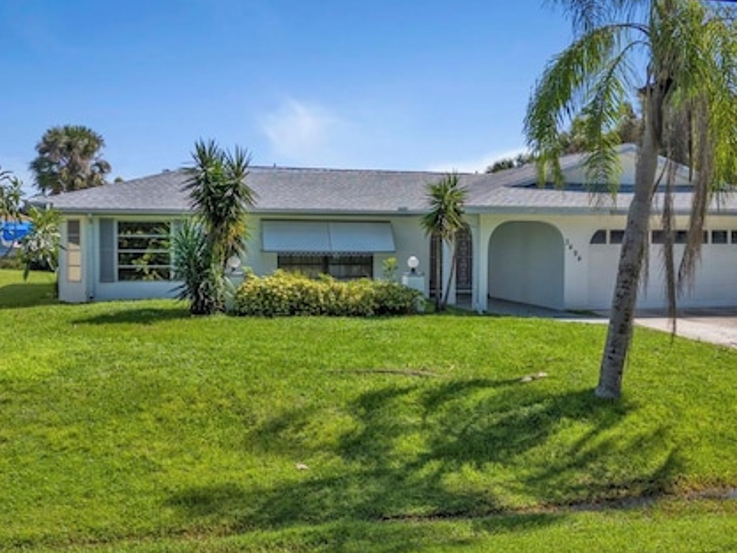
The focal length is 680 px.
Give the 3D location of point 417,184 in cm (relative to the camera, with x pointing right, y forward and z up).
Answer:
(182, 2455, 335)

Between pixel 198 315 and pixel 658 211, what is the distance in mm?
10122

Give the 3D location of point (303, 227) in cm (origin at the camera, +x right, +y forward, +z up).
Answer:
(-202, 2122, 154)

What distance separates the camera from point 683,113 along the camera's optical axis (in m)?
8.68

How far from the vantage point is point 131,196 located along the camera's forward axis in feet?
68.4

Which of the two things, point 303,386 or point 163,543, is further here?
point 303,386

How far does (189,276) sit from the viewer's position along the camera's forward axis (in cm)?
1580

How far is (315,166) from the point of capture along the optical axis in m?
25.9

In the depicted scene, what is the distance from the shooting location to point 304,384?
415 inches

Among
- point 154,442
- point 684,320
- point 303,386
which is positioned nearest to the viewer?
point 154,442

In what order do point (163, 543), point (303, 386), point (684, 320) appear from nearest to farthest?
point (163, 543)
point (303, 386)
point (684, 320)

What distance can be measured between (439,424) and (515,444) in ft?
3.59

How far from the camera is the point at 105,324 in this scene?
14587 mm

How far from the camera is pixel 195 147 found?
16393 mm

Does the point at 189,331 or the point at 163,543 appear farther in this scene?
the point at 189,331

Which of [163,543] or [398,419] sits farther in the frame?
[398,419]

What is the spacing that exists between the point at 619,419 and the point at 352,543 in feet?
16.9

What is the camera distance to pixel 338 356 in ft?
39.6

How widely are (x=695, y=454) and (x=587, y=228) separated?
40.4 ft

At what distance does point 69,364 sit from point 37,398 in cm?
143

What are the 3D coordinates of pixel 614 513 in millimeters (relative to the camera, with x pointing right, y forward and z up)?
(2598, 7002, -2504)

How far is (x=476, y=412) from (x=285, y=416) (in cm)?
272

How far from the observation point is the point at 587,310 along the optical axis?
19921 millimetres
